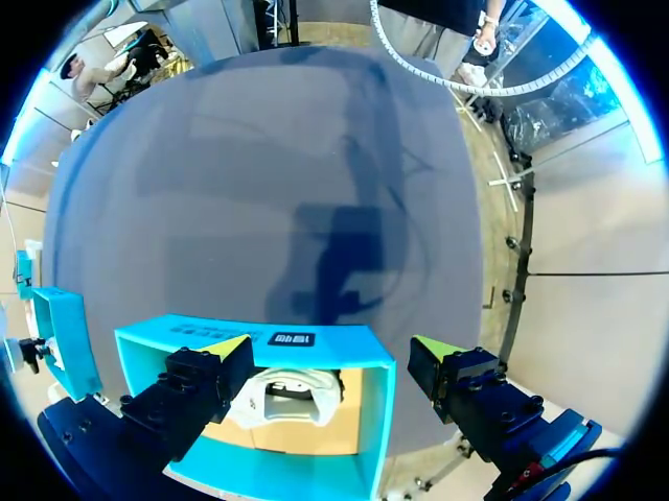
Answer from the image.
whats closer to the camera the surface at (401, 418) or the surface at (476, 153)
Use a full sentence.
Between the surface at (401, 418) and the surface at (476, 153), the one that comes first in depth is the surface at (401, 418).

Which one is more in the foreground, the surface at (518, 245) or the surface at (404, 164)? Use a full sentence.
Of the surface at (518, 245) and the surface at (404, 164), the camera is closer to the surface at (404, 164).

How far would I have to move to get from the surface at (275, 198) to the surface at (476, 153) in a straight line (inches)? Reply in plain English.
Straight-line distance, the surface at (275, 198) to the surface at (476, 153): 60.9 inches.

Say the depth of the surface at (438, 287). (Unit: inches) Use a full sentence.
The camera depth at the surface at (438, 287) is 13.6 inches.

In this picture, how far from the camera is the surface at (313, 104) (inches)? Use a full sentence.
The surface at (313, 104) sits 14.0 inches from the camera.

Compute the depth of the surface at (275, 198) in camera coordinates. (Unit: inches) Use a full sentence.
Judging by eye, the surface at (275, 198) is 13.5 inches from the camera.

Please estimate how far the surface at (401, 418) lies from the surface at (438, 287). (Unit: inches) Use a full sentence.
Measured in 3D, the distance from the surface at (401, 418) to the surface at (438, 287) is 10.5 inches.

